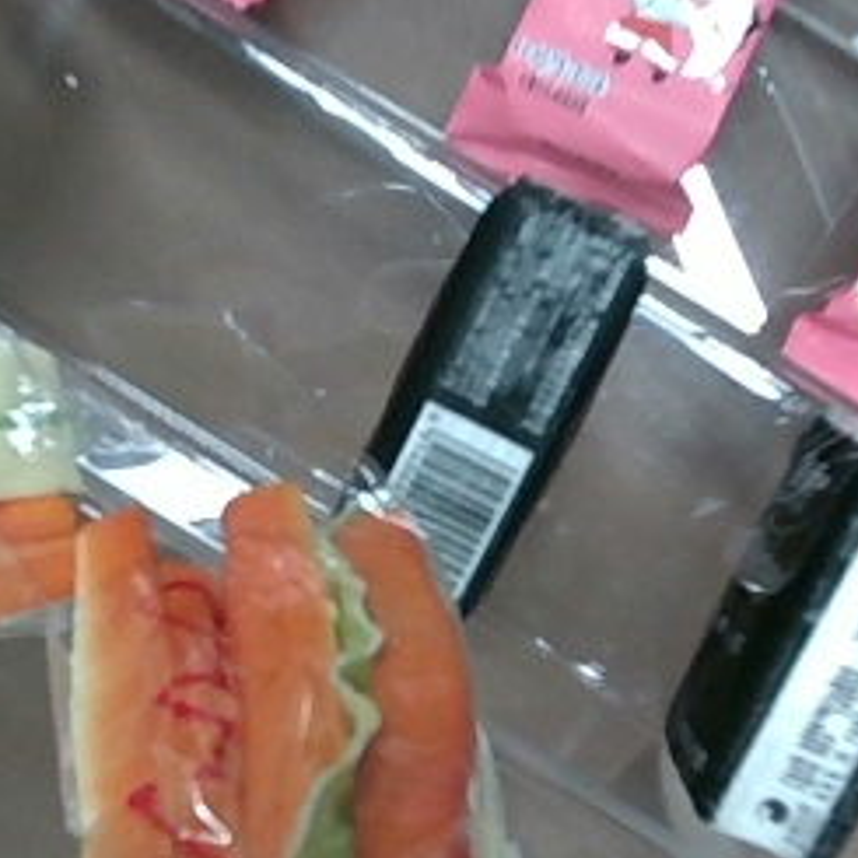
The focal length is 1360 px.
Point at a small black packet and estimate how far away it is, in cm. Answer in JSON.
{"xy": [527, 323], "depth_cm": 21.8}
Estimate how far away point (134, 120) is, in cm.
35.8
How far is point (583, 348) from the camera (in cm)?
21.9
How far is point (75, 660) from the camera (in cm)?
16.2
